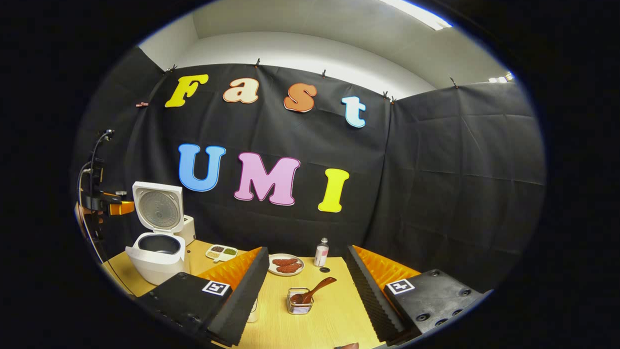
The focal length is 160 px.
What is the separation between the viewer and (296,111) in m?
0.942

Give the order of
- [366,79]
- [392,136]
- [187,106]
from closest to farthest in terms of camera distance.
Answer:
1. [187,106]
2. [392,136]
3. [366,79]

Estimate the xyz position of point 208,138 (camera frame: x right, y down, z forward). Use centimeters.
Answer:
(-61.5, -25.4, 81.3)

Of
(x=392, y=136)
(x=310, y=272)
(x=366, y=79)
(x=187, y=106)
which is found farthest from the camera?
(x=366, y=79)

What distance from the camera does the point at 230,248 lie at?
72.7cm

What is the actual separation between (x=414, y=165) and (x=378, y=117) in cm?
51.4

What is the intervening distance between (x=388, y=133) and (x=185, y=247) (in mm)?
1509

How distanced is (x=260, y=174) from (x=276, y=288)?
0.678 metres

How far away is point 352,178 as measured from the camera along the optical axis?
3.338 feet

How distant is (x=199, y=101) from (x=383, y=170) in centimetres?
140.1

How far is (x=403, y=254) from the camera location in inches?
28.59

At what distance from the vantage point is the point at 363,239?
1.039m

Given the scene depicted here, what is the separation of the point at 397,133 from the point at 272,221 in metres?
1.127

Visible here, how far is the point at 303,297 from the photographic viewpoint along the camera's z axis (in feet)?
1.182

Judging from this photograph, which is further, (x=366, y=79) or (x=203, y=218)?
(x=366, y=79)

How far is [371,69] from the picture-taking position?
4.146 feet

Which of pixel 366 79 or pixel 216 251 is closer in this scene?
pixel 216 251

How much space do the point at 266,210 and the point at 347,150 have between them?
0.665m

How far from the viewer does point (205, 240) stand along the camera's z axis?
80.0 centimetres

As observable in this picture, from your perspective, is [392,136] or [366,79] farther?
[366,79]

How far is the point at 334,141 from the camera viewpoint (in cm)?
99.6

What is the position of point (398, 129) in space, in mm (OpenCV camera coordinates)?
(681, -398, 1056)

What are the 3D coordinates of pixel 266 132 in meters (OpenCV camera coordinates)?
(-0.256, -0.283, 0.889)
